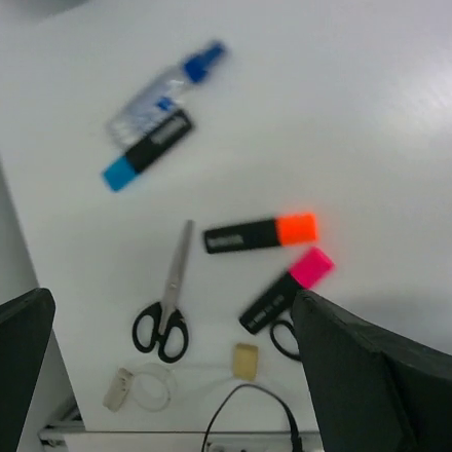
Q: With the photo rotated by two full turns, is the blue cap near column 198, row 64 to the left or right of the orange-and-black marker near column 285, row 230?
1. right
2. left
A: 2. left
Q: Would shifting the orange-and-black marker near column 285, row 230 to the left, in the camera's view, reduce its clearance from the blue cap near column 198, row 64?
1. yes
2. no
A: 1. yes
